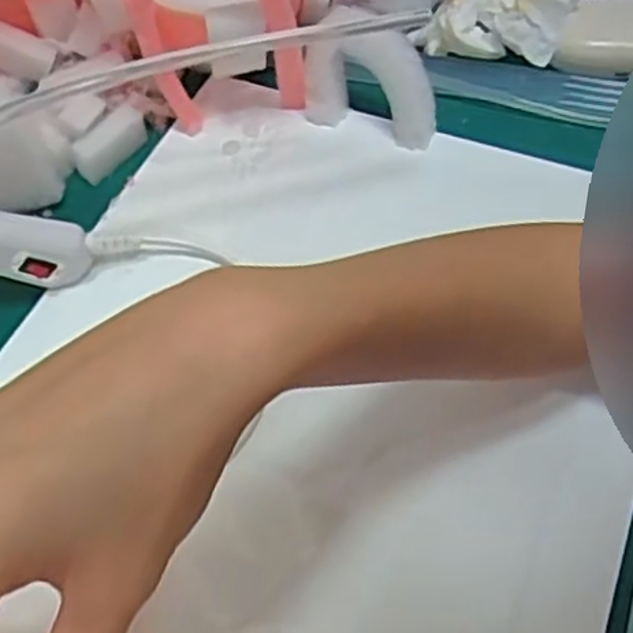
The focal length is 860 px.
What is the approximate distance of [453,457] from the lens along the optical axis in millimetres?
380

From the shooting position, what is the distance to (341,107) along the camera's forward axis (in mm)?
482

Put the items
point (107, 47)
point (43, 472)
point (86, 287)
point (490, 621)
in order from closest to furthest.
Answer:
point (43, 472), point (490, 621), point (86, 287), point (107, 47)

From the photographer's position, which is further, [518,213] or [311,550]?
[518,213]

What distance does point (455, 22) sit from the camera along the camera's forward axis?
1.628 feet

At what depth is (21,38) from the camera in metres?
0.510

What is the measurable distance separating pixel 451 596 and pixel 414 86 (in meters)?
0.253

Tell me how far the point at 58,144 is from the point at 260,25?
0.139 metres

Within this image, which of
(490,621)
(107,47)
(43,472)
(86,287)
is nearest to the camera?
(43,472)

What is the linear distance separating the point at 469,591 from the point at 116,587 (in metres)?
0.186

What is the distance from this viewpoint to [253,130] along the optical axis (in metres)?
0.496

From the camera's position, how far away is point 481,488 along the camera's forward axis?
372 millimetres

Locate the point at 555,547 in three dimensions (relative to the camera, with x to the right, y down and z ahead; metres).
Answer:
(0.097, 0.093, 0.354)

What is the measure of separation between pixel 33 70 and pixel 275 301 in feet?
1.229

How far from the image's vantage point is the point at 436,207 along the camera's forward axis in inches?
18.62

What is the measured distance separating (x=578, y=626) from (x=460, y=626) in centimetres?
4.6

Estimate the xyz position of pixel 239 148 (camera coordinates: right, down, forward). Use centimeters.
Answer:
(-4.3, -9.7, 49.0)

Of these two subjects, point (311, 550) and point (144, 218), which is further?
point (144, 218)

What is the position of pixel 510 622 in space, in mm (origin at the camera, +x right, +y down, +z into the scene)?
(76, 118, 346)

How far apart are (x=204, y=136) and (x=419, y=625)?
0.944 feet

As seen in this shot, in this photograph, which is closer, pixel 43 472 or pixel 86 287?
pixel 43 472

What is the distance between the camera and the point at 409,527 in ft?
1.204

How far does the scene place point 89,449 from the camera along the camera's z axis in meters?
0.192
